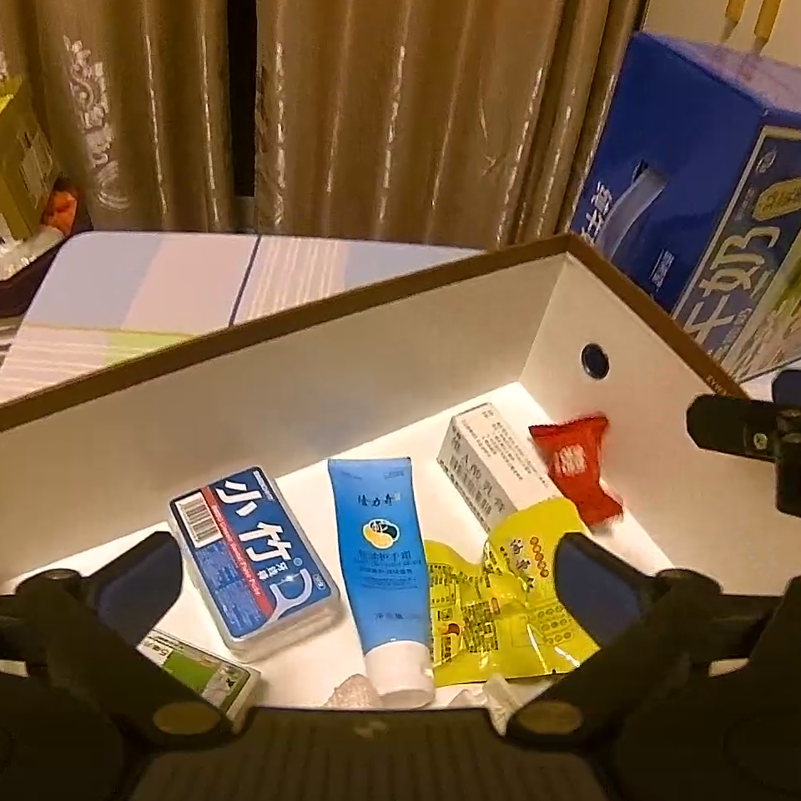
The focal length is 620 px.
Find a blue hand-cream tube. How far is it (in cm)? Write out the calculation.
Location: (388, 568)
Edges: (345, 587), (428, 576)
Apparent size = sqrt((428 - 345)^2 + (587 - 576)^2) = 84 px
Physical size: about 3.8 cm
Distance = focal length * physical size / apparent size = 620 * 3.8 / 84 = 28.0 cm
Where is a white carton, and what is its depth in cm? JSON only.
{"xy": [490, 473], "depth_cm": 29.6}
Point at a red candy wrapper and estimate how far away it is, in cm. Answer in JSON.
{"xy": [578, 470], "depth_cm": 32.0}
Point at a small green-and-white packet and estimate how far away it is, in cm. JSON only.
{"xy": [204, 673], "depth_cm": 22.9}
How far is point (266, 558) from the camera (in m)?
0.262
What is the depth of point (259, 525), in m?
0.273
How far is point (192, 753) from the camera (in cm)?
5.4
